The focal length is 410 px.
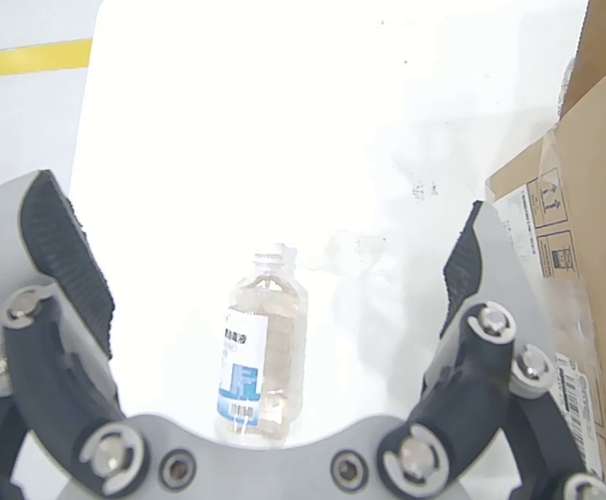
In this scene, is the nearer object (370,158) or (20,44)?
(370,158)

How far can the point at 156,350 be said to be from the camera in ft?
1.439

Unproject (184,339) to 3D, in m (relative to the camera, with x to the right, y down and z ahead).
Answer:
(-0.125, 0.094, 0.435)

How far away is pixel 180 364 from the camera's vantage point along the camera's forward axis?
17.11 inches

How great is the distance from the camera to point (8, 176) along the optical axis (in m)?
1.163

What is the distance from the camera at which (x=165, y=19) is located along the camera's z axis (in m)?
0.458

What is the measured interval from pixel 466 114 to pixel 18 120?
1354 mm

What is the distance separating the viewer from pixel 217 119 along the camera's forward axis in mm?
442

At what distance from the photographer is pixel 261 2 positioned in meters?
0.442

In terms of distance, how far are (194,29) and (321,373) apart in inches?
16.36

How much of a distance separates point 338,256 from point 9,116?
1.323 metres

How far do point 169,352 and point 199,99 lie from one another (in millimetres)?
284

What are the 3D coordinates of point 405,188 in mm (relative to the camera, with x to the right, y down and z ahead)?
(103, -62, 412)

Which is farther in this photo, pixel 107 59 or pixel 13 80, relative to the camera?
pixel 13 80

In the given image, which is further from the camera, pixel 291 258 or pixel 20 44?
pixel 20 44

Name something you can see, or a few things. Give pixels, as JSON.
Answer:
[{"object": "clear bottle", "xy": [262, 357]}]

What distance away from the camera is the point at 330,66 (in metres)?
0.428

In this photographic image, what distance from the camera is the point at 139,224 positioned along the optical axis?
0.447 meters
